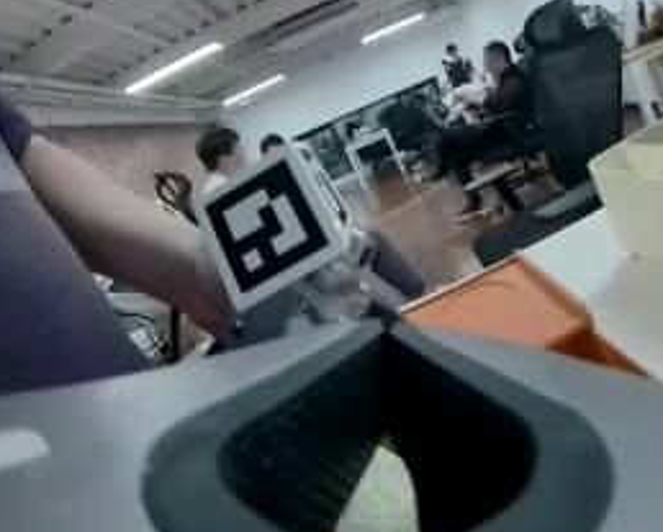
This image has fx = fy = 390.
Prompt: How far does the camera sit from pixel (181,448)?
Response: 0.07 metres.

Prompt: need distance pixel (337,39) to pixel (309,111)
Response: 0.96 metres.

Prompt: Distance of pixel (538,463) from the lens?
Response: 0.06 metres.

Prompt: Any idea how far pixel (52,62) is from pixel (538,463)?
Response: 4.65 metres.

Prompt: Camera distance of pixel (391,78)?
Response: 4.12 metres.

